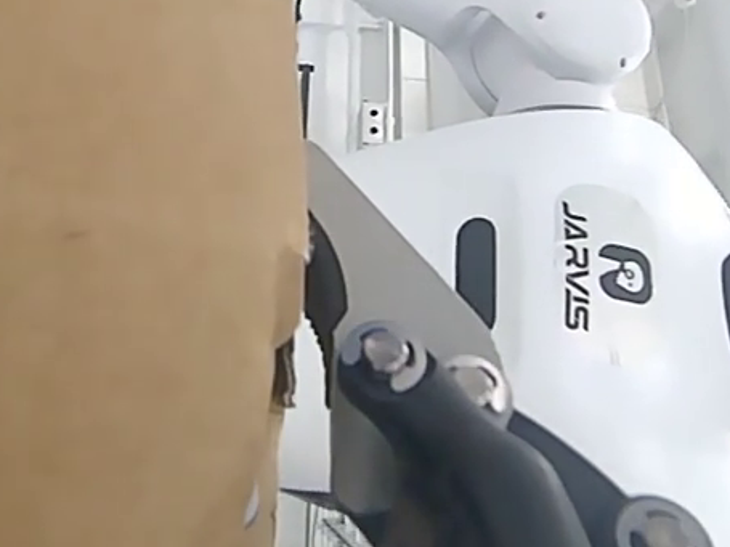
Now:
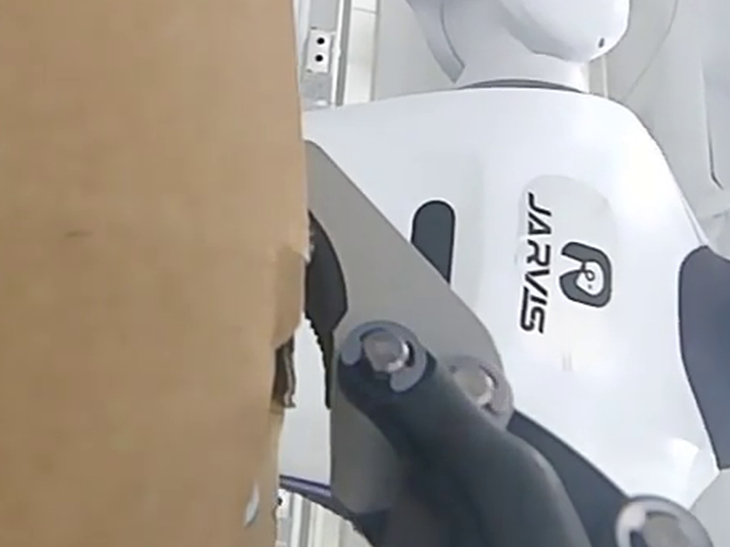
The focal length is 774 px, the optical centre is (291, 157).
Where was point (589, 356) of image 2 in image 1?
[636, 353]
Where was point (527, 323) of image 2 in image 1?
[571, 322]
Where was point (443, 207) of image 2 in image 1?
[484, 223]
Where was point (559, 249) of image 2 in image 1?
[596, 251]
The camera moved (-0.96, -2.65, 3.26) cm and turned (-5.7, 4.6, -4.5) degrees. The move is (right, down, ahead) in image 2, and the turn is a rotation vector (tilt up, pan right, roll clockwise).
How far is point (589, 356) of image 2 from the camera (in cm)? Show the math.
In image 1: (636, 353)
Lens distortion: small
Corrected for the turn = (636, 353) rotated by (5.7, -4.6, 4.5) degrees = (545, 291)
Disparity in y = 291 - 356 = -65 px
Pixels from centre = 291 - 157 = 134 px
Depth = (focal length * move down - pixels from centre * move ahead) / disparity = (774 * (-2.65) - 134 * 3.26) / (-65) = (-2051.1 - 436.84) / (-65) = -2487.94 / (-65) = 38.3 cm
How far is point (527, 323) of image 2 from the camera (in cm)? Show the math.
In image 1: (571, 322)
Lens distortion: small
Corrected for the turn = (571, 322) rotated by (5.7, -4.6, 4.5) degrees = (488, 258)
Disparity in y = 258 - 323 = -65 px
Pixels from centre = 258 - 157 = 101 px
Depth = (focal length * move down - pixels from centre * move ahead) / disparity = (774 * (-2.65) - 101 * 3.26) / (-65) = (-2051.1 - 329.26) / (-65) = -2380.36 / (-65) = 36.6 cm
